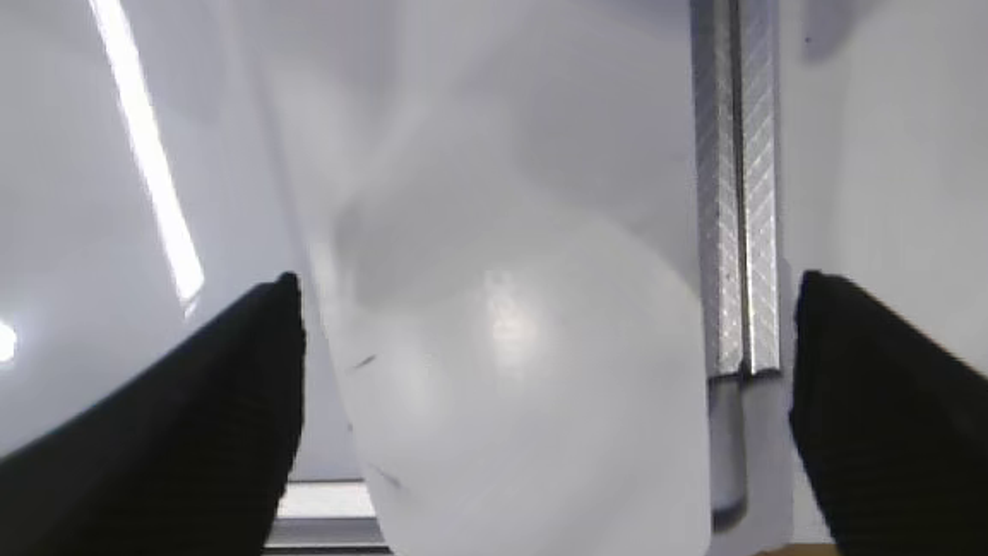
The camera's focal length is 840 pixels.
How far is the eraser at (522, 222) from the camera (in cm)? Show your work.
Physical span ≈ 6.1 cm
Edge pixels: (306, 233), (694, 214)
Span in the image = sqrt((694 - 306)^2 + (233 - 214)^2) = 388 px
Depth = focal length * physical span / span in the image = 840 * 6.1 / 388 = 13.2 cm
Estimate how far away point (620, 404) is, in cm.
14.0
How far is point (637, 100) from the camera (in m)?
0.122
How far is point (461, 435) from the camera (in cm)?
14.6
